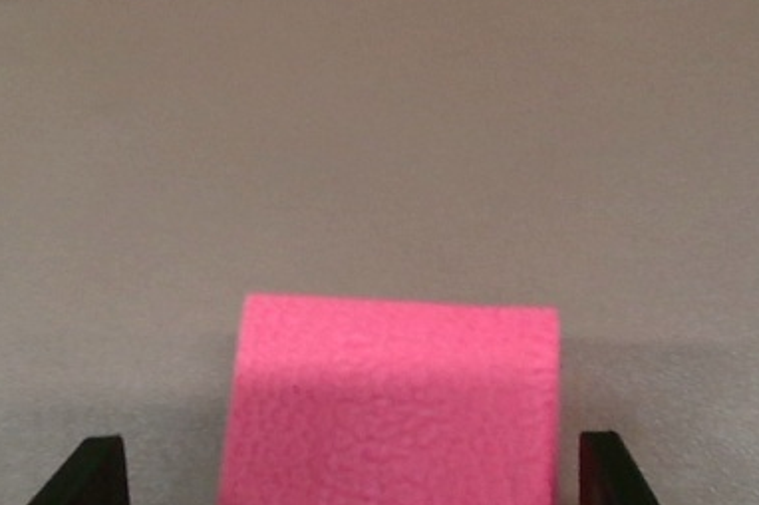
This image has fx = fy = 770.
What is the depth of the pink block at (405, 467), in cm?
13.5
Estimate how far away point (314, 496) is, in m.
0.131
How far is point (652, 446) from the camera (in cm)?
17.9
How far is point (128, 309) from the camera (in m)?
0.215
